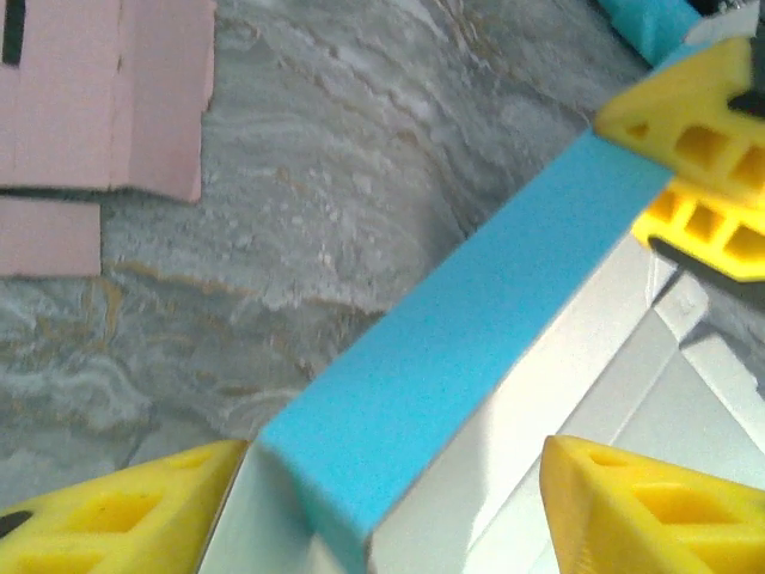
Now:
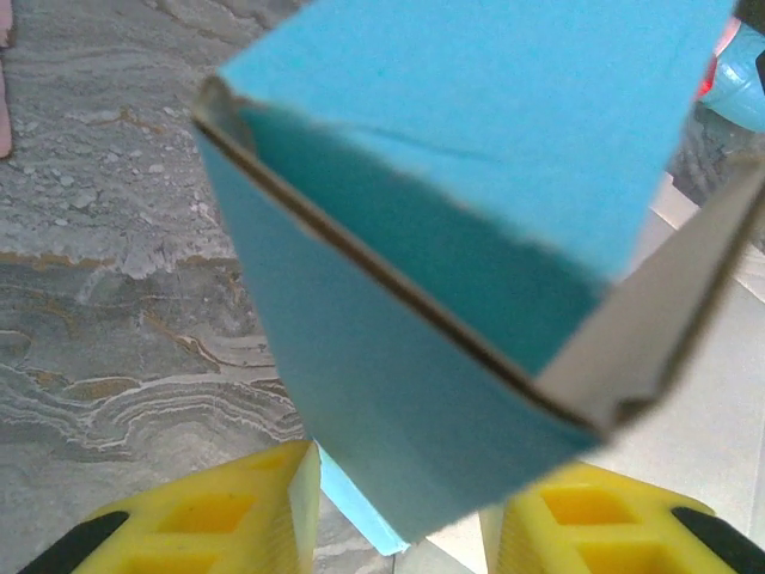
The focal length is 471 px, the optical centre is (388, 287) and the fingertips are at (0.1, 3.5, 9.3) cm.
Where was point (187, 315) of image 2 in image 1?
[304, 343]
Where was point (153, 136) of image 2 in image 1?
[298, 193]
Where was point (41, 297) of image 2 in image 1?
[206, 314]
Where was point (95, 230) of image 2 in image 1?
[247, 266]
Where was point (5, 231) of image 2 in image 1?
[188, 260]
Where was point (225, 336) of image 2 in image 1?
[328, 365]
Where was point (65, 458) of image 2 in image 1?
[208, 438]
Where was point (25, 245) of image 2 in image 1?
[200, 272]
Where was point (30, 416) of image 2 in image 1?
[189, 403]
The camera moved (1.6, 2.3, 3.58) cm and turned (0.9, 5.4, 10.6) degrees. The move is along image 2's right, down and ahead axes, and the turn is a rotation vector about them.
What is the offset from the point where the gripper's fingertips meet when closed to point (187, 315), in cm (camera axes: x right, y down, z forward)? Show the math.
Match in image 1: (304, 343)
Lens distortion: small
Corrected for the turn = (304, 343) rotated by (-0.9, -5.4, -10.6) degrees = (270, 371)
Parallax in x = 270 − 187 = 83 px
Pixels from centre = 270 − 388 = -118 px
Depth = (focal length × move right − pixels from centre × move ahead) / parallax = (471 × 1.6 − (-118) × 3.58) / 83 = (753.6 − (-422.44)) / 83 = 1176.04 / 83 = 14.2 cm
Right of the camera = (x − centre x) × depth / focal length = (187 − 388) × 14.2 / 471 = -6.1 cm
Down from the camera = (y − centre y) × depth / focal length = (315 − 287) × 14.2 / 471 = 0.8 cm
Offset = (right, down, depth) − fingertips = (-6.1, 0.8, 14.2) − (0.1, 3.5, 9.3) = (-6.2, -2.7, 4.9) cm
If I closed now, would that point be between the fingertips? no
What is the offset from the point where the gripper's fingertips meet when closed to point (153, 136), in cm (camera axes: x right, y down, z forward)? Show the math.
Match in image 1: (298, 193)
Lens distortion: small
Corrected for the turn = (298, 193) rotated by (-0.9, -5.4, -10.6) degrees = (236, 221)
Parallax in y = 221 − 136 = 85 px
Pixels from centre = 221 − 287 = -66 px
Depth = (focal length × move down − pixels from centre × move ahead) / parallax = (471 × 2.3 − (-66) × 3.58) / 85 = (1083.3 − (-236.28)) / 85 = 1319.58 / 85 = 15.5 cm
Right of the camera = (x − centre x) × depth / focal length = (153 − 388) × 15.5 / 471 = -7.7 cm
Down from the camera = (y − centre y) × depth / focal length = (136 − 287) × 15.5 / 471 = -5.0 cm
Offset = (right, down, depth) − fingertips = (-7.7, -5.0, 15.5) − (0.1, 3.5, 9.3) = (-7.8, -8.5, 6.2) cm
If I closed now, would that point be between the fingertips? no
